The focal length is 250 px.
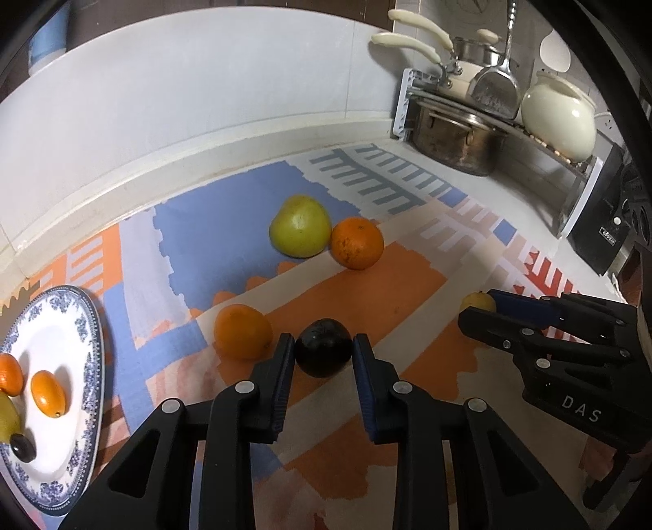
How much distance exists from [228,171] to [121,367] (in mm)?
269

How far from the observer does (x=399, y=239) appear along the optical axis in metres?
0.227

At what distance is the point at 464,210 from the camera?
0.904 feet

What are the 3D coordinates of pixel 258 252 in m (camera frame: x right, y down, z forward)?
(-0.053, -0.020, 0.202)

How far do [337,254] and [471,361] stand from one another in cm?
12.7

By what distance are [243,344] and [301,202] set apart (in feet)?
0.351

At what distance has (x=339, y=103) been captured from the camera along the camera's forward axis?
1.171 ft

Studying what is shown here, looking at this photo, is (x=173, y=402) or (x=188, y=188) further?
(x=188, y=188)

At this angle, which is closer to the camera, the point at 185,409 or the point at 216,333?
the point at 185,409

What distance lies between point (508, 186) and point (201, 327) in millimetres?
561

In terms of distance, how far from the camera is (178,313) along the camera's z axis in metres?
0.157

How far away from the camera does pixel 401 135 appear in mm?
448

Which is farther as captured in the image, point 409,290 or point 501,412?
point 409,290

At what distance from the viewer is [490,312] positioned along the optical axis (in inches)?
4.76

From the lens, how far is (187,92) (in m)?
0.209

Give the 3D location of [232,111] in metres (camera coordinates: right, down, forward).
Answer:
(-0.121, -0.221, 0.266)

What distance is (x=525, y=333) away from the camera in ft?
0.304

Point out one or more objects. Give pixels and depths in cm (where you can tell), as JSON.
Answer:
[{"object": "dark purple fruit", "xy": [322, 347], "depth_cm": 10.7}, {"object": "big orange", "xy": [357, 244], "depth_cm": 17.7}, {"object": "blue-and-white plate", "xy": [88, 338]}, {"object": "small orange", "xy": [243, 331], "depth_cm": 12.9}, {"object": "steel pot", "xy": [456, 137], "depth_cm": 34.4}, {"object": "black appliance", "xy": [606, 228]}]
